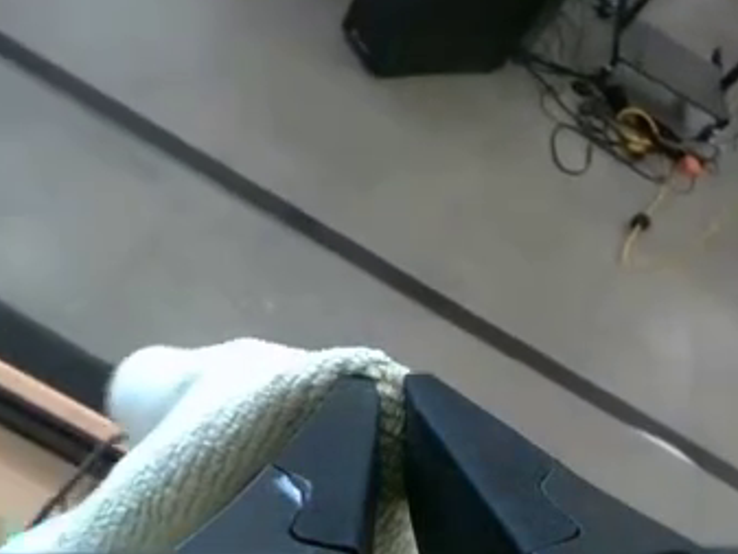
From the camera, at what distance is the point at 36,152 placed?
5.529 ft

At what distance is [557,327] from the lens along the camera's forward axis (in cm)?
205.5

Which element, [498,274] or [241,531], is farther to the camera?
[498,274]

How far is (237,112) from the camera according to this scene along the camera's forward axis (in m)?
2.04

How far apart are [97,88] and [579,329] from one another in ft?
4.92

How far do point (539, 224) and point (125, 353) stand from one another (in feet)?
4.49

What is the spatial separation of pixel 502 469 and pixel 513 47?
2.70m

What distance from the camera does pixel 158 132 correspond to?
187.4 centimetres

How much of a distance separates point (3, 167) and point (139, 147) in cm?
33.3

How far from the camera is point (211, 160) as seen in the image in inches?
74.47

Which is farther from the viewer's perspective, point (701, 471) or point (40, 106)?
point (701, 471)

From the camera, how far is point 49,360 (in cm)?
89.8

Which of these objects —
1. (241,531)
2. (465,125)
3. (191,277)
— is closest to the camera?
(241,531)

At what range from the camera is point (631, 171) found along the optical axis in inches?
105.00

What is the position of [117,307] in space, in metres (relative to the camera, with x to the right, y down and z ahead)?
(-0.553, 0.067, 1.534)

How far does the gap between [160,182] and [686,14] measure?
2849mm

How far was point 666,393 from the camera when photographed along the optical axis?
2.08 meters

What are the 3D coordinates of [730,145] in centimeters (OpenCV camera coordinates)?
(147.5, -53.7, 297.8)

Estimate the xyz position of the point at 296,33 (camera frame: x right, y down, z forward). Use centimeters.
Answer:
(-24.1, -80.1, 235.1)

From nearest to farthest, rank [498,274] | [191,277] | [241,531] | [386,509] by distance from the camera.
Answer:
[241,531] → [386,509] → [191,277] → [498,274]

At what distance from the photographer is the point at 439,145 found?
2.32 metres

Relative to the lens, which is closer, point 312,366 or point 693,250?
point 312,366

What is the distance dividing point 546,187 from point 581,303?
1.512 feet
